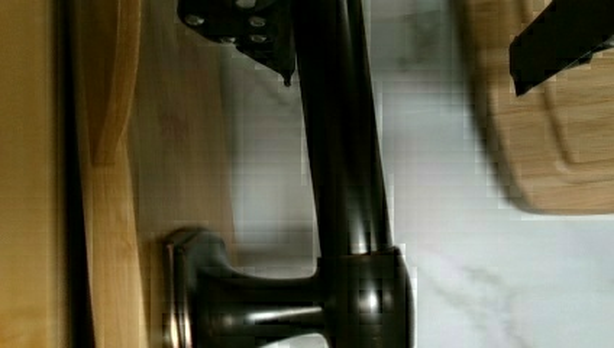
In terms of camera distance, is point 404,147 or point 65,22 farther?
point 404,147

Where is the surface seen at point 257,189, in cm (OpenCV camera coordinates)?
(-2.8, 1.0, 21.9)

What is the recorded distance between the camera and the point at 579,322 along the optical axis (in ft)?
0.678

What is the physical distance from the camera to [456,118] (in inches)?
8.51

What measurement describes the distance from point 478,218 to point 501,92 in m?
0.059

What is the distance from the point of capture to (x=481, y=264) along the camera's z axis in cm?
21.1

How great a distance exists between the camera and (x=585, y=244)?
209mm

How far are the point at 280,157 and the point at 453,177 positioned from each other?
8.4 cm

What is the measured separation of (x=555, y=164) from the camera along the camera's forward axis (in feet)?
0.642

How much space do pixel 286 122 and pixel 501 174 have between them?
0.105 meters

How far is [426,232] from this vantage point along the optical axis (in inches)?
8.40

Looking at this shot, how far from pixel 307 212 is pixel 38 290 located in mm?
139

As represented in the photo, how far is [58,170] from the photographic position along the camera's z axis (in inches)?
3.58

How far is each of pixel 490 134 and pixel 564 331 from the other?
3.83 inches

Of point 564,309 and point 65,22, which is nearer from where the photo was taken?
point 65,22

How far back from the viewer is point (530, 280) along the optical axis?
8.23 inches

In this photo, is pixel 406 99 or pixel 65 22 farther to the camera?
pixel 406 99

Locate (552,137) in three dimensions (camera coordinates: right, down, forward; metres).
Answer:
(0.105, -0.014, 0.196)

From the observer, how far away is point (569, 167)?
196 millimetres

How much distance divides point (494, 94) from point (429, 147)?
37 millimetres

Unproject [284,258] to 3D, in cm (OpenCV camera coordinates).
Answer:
(-1.4, 4.3, 21.5)
